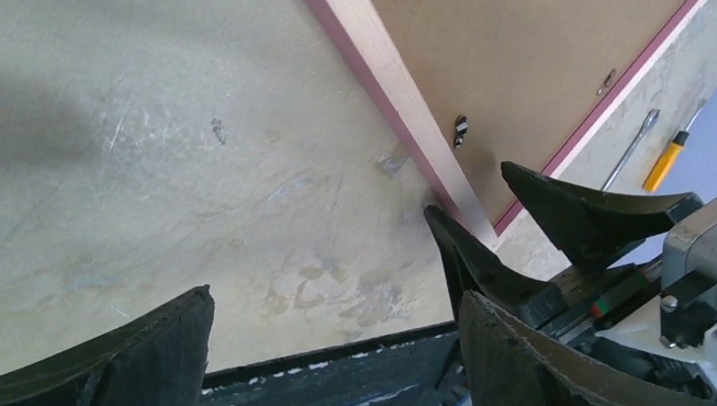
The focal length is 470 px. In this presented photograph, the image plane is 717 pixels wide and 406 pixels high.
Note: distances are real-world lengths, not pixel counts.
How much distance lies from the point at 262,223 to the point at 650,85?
1.397ft

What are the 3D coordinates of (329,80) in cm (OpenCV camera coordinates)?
(-1.3, -5.5, 21.3)

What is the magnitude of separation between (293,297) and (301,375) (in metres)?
0.087

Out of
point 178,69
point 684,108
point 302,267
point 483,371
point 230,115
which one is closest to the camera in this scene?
point 483,371

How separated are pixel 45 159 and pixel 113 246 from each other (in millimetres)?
45

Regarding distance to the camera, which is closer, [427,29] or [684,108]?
[427,29]

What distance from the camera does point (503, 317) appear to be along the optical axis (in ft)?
0.370

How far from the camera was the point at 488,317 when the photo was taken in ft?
0.371

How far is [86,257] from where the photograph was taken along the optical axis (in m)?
0.181

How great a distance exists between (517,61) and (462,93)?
0.046 meters

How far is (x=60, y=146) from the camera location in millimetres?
156

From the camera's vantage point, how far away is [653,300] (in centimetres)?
21.6

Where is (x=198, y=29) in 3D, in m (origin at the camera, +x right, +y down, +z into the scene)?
(-0.056, -0.060, 0.165)

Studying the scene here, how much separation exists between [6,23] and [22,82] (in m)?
0.017

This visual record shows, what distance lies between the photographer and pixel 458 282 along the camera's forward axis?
0.289 metres

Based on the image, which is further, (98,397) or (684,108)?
(684,108)

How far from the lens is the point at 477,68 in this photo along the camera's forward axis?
0.844 ft

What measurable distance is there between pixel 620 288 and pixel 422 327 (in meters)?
0.218

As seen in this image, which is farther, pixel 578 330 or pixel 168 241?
pixel 578 330

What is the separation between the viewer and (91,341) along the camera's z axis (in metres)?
0.095

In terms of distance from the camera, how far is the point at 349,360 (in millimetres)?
366

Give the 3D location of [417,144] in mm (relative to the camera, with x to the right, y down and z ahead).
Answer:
(31, -31, 249)

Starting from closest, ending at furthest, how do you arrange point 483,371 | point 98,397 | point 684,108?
point 98,397, point 483,371, point 684,108
